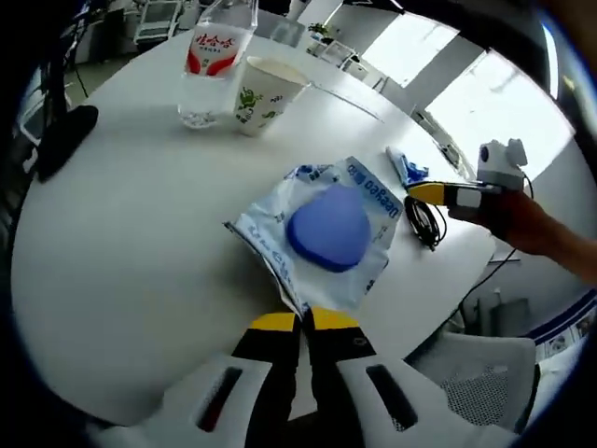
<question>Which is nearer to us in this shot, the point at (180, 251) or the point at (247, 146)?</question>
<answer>the point at (180, 251)</answer>
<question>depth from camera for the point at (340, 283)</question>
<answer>approx. 151 mm</answer>
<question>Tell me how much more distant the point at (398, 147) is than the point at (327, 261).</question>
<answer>approx. 333 mm</answer>
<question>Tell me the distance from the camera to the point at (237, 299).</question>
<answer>approx. 120 mm</answer>
